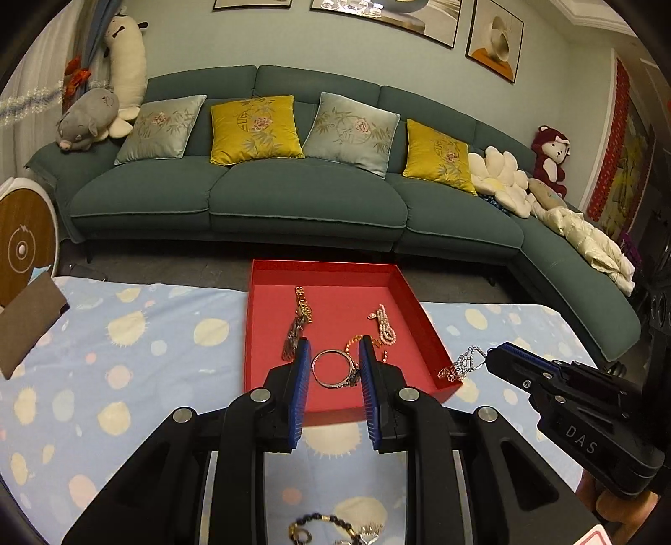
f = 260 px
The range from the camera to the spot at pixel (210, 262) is 103 cm.
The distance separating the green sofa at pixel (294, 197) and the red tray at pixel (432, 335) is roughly 66 cm.
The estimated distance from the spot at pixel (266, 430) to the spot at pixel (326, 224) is 83 cm.
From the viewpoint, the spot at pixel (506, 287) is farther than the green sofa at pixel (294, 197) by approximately 50 cm.
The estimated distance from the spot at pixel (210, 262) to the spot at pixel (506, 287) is 159 cm.
